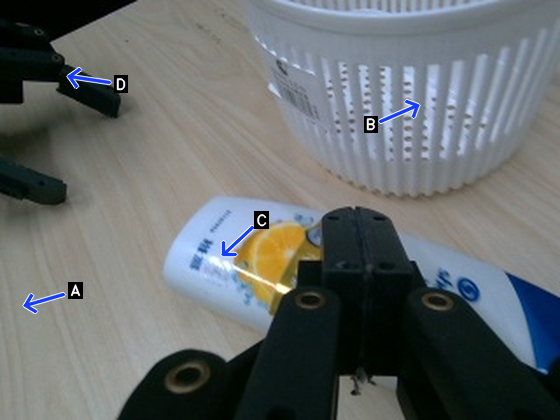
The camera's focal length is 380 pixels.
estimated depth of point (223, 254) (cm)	16.2
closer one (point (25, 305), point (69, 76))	point (25, 305)
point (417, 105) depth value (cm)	14.1
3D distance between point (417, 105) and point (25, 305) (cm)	22.4
